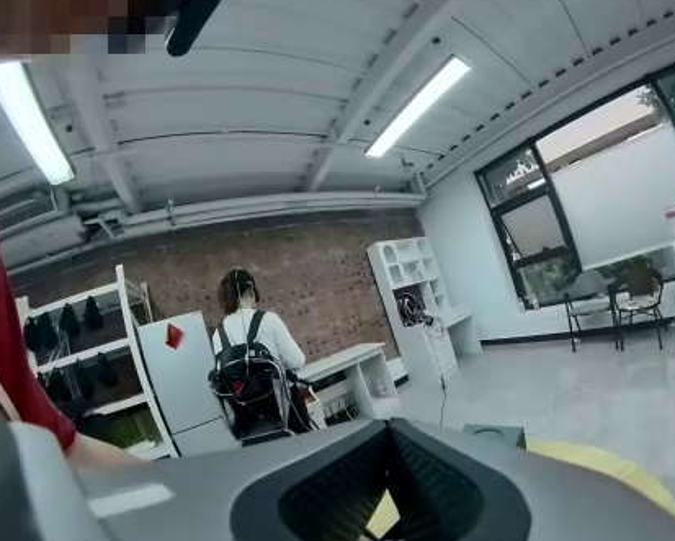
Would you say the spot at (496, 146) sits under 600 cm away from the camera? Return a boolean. true
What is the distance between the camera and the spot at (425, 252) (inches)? 131.4 in, roughly.
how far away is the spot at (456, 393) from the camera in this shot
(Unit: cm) Estimated at 204.9 cm.
